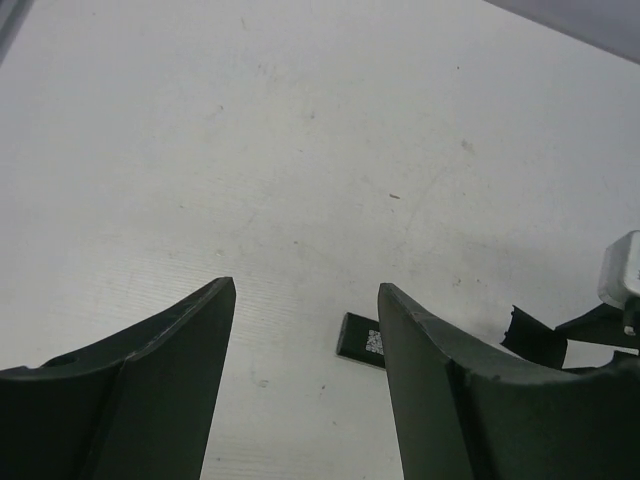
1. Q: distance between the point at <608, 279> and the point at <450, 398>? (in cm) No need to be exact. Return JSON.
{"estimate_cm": 21}
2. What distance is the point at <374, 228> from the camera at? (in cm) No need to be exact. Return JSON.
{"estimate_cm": 40}
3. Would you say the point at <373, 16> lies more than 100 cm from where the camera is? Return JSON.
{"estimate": false}
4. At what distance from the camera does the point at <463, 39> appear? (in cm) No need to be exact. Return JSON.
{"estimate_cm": 53}
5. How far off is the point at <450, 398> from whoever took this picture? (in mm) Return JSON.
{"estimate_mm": 67}
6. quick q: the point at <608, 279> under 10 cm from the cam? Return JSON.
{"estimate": false}
